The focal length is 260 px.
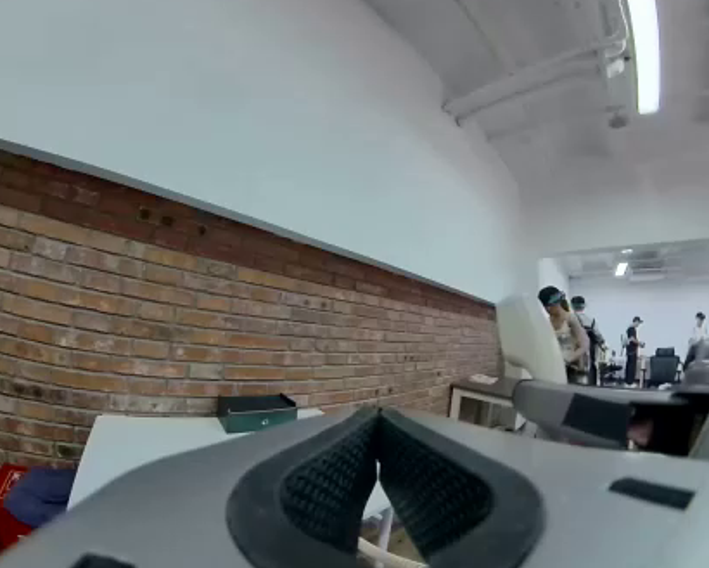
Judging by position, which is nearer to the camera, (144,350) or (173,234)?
(144,350)

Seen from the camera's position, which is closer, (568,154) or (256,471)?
(256,471)

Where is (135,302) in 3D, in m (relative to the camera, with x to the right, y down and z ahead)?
(-0.680, 0.059, 0.694)

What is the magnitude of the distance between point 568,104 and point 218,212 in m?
3.007

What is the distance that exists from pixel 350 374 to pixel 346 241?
0.630 m

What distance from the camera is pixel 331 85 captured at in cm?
105.2

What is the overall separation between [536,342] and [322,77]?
1352 millimetres

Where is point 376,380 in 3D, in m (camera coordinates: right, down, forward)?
(0.109, 0.506, 1.326)

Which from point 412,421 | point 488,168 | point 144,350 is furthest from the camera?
point 488,168

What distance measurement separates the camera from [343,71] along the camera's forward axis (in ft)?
3.626

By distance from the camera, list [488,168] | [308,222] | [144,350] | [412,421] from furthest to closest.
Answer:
[488,168] > [308,222] > [144,350] > [412,421]

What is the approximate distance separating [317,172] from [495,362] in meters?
2.515

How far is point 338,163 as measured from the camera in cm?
106.1

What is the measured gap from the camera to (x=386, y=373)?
1.381m

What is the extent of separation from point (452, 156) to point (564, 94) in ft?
4.577

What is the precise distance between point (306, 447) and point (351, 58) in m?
1.662

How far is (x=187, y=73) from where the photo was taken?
65.5cm

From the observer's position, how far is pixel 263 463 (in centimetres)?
6.6

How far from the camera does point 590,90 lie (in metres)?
1.463

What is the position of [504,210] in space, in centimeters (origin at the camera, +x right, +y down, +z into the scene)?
(160.9, -80.0, 249.6)

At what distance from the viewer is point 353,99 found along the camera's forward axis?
1141mm

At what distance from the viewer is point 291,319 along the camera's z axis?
104.4 cm

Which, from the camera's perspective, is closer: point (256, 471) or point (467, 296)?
point (256, 471)
